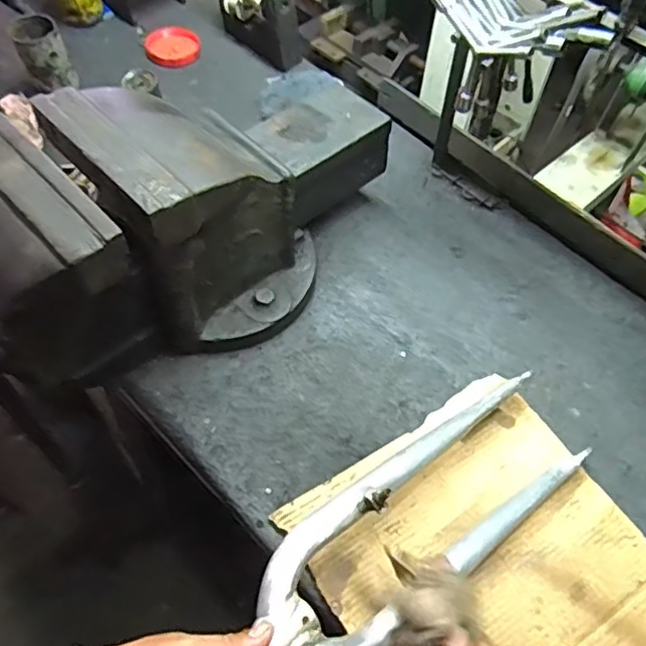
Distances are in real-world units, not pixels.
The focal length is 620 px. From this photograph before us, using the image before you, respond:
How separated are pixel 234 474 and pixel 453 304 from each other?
36.4 cm

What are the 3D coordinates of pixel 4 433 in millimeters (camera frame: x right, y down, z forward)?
(-780, 273, 1557)

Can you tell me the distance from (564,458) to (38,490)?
1319 mm

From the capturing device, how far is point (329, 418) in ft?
2.41

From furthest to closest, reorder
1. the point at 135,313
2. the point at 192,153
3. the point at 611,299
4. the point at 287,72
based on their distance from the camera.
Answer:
the point at 287,72 > the point at 611,299 > the point at 135,313 > the point at 192,153

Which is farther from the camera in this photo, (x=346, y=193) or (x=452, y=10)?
(x=346, y=193)

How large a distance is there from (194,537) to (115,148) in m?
1.16

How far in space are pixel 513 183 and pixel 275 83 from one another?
0.44 m

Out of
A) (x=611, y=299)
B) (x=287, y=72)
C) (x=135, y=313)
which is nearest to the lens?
(x=135, y=313)

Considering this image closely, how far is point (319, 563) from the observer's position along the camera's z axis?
2.083ft

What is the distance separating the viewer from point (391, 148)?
0.97m

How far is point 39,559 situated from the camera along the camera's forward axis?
1.45 meters

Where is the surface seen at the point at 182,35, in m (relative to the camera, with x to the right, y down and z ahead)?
(-0.244, -0.501, 1.095)

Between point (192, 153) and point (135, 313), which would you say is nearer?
point (192, 153)

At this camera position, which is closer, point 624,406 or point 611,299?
point 624,406

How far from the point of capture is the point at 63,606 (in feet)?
4.73

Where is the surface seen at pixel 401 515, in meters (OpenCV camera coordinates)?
(0.086, 0.207, 0.660)

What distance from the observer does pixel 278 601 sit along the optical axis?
0.51 metres

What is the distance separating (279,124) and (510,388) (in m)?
0.43

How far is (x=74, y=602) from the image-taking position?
4.746 feet

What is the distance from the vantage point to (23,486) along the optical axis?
1.54 m

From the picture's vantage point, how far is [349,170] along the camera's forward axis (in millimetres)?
805

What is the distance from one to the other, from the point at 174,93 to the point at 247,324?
48.0 cm
